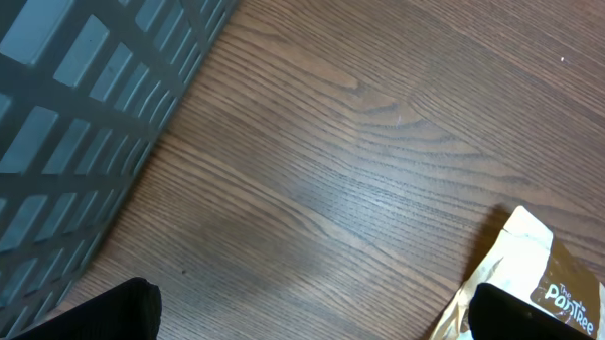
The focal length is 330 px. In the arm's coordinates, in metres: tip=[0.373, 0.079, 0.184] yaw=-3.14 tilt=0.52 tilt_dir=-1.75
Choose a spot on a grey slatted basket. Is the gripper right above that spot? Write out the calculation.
Grey slatted basket: pixel (52, 206)
Spot straight below the gripper: (288, 231)
Offset right in the picture ≈ -0.122 m
Offset up in the picture ≈ 0.023 m
Picture right, in the arm's axes = (cos(yaw), sin(yaw)) = (cos(-3.14), sin(-3.14)) = (-1.000, -0.002)
Picture up, in the arm's axes = (-sin(yaw), cos(yaw)) = (0.002, -1.000)
Move = offset right * picture right + offset up * picture up = -0.122 * (-1.000, -0.002) + 0.023 * (0.002, -1.000) = (0.122, -0.023) m
Goal = tip + move = (0.373, 0.079) + (0.122, -0.023) = (0.495, 0.056) m
Distance to move = sqrt(0.122^2 + (-0.023)^2) = 0.124 m
Lined up (within 0.02 m)? 0.124 >= 0.02, so no
